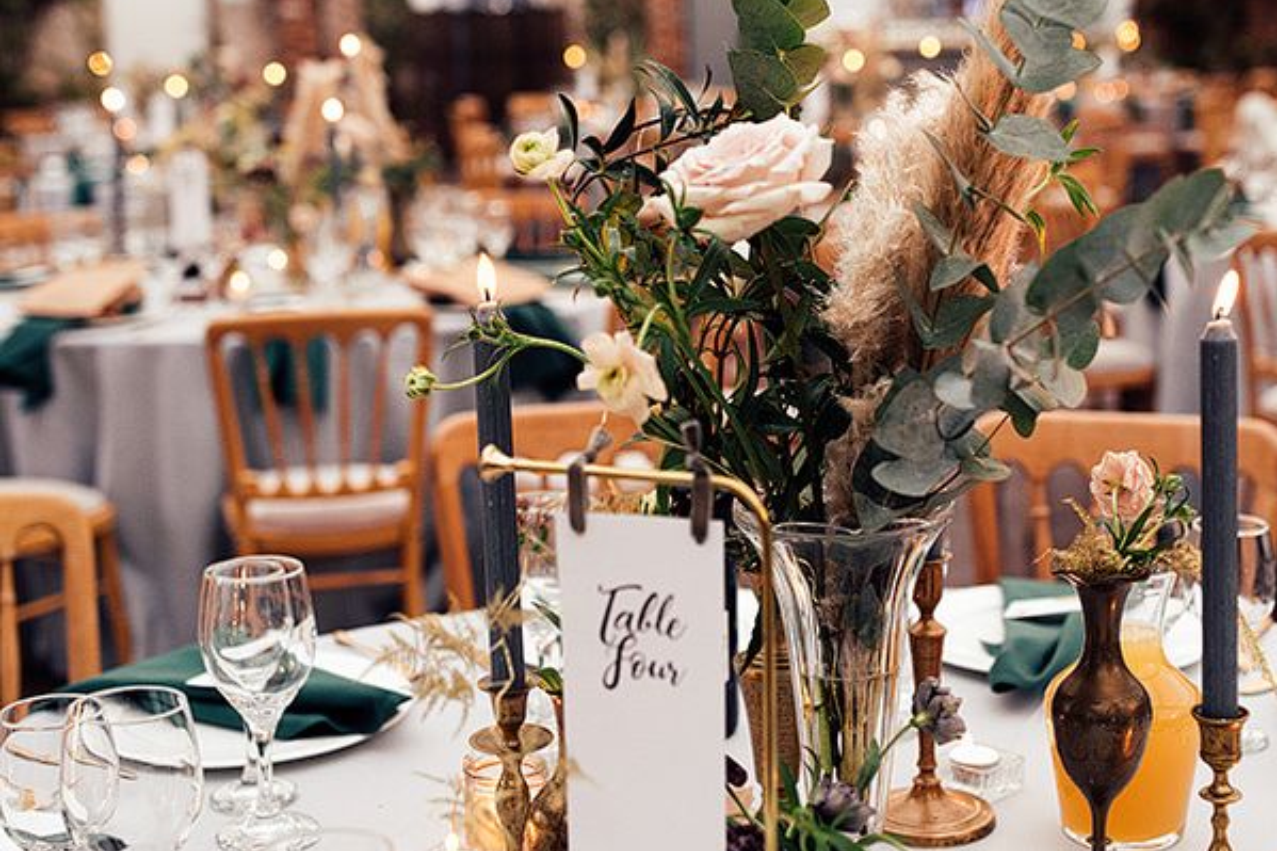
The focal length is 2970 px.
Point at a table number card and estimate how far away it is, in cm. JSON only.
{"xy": [647, 707], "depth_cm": 159.3}
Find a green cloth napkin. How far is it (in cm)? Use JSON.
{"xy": [299, 717], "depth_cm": 213.0}
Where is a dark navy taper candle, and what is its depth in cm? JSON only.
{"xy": [1218, 504], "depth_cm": 160.8}
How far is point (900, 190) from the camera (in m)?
1.618
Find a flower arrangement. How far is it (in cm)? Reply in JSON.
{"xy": [902, 235], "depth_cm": 162.2}
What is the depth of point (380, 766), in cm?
208.6
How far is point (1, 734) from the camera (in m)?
1.792
